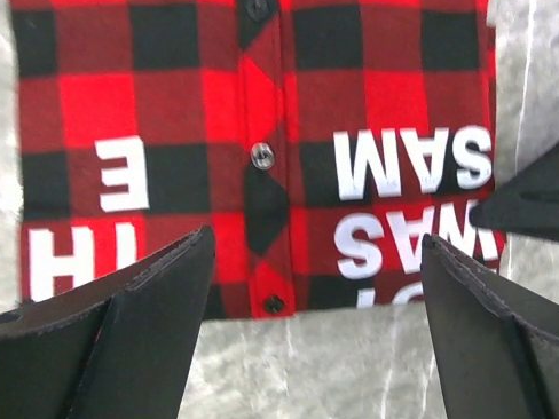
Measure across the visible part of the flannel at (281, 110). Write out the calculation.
Real span ≈ 27.1 cm
Edges: (18, 129), (493, 95)
Span in pixels = √((493 − 18)² + (129 − 95)²) = 476 px
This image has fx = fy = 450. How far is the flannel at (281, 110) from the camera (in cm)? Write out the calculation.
Depth = focal length × real span ÷ span in pixels = 450 × 27.1 ÷ 476 = 25.6 cm
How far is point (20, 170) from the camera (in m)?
0.234
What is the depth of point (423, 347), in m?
0.305
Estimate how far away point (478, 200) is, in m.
0.277
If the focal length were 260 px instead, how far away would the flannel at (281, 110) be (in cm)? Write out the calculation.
Depth = focal length × real span ÷ span in pixels = 260 × 27.1 ÷ 476 = 14.8 cm
